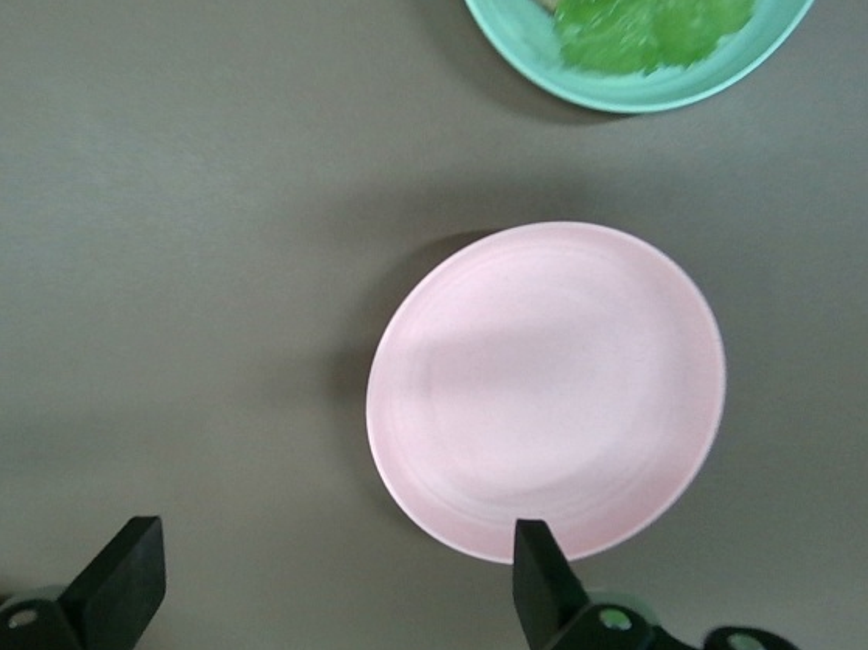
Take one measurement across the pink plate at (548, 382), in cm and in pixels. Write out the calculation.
Real size ~ 20.0 cm
Opposite edges: (367, 403), (723, 379)
Size in pixels = sqrt((723 - 367)**2 + (403 - 379)**2) = 357 px
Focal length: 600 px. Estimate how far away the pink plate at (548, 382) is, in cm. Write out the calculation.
Distance from the camera = focal length * real size / size in pixels = 600 * 20.0 / 357 = 33.6 cm
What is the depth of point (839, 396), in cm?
37.3
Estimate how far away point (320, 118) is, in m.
0.316
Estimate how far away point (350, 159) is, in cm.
32.1
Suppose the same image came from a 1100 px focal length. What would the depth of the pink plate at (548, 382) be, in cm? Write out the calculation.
Distance from the camera = focal length * real size / size in pixels = 1100 * 20.0 / 357 = 61.6 cm
